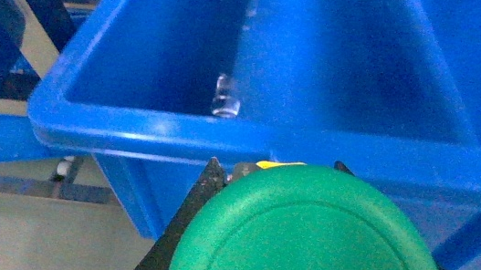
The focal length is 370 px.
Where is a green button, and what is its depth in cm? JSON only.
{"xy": [303, 240], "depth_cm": 6.1}
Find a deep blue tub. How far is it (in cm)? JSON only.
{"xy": [153, 127], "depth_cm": 16.1}
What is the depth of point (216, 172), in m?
0.093
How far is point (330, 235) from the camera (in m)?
0.061
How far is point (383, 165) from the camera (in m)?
0.149
